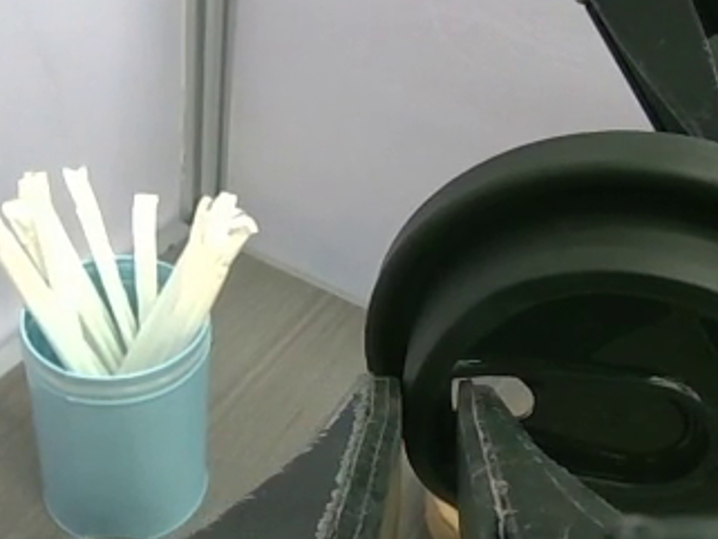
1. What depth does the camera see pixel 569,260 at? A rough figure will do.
13 cm
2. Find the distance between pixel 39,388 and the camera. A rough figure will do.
51 cm
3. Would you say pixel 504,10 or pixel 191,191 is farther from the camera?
pixel 191,191
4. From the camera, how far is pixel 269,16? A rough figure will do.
75 cm
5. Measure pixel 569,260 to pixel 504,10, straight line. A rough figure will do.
55 cm
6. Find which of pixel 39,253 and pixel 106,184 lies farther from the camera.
pixel 106,184
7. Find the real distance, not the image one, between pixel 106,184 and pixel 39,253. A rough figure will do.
25 cm
